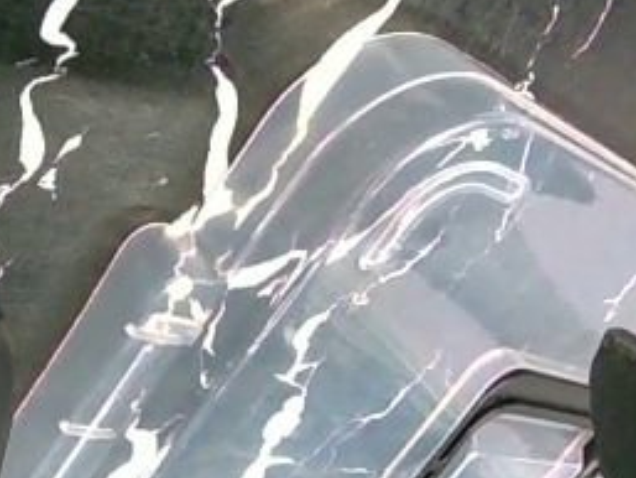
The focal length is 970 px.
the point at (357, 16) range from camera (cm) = 15
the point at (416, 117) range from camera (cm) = 18
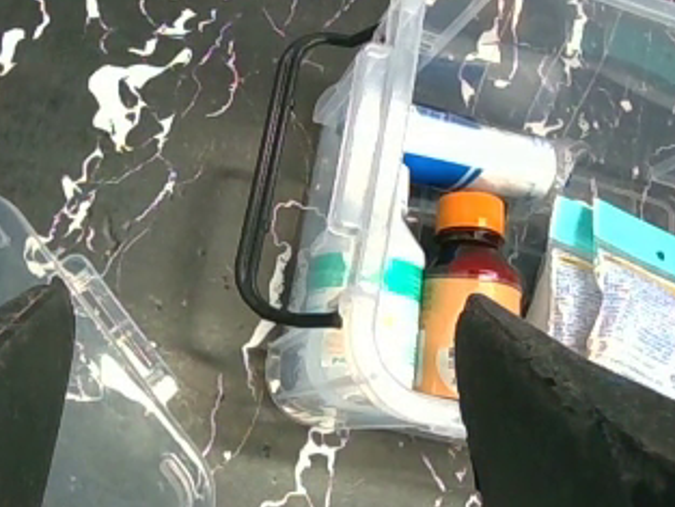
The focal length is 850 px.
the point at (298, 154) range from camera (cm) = 38
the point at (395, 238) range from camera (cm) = 34
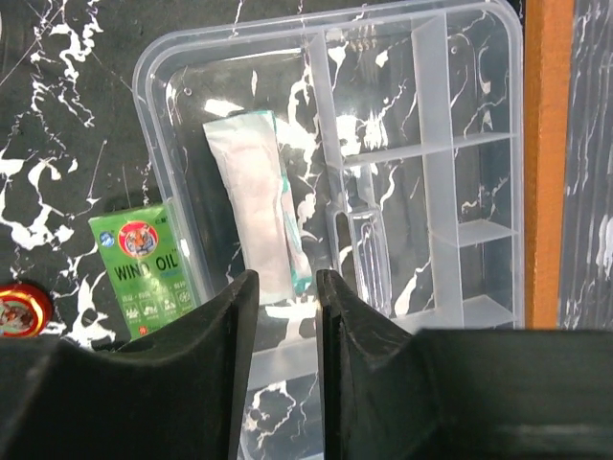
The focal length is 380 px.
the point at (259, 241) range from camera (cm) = 17
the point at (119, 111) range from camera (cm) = 16
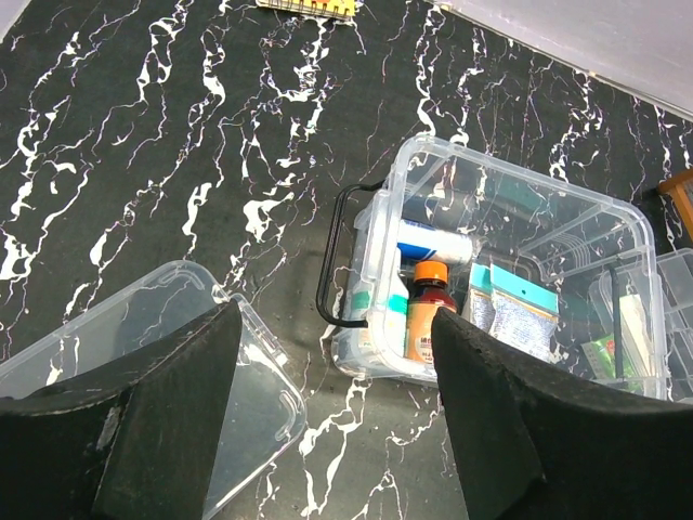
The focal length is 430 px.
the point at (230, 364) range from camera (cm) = 14
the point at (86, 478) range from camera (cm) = 6
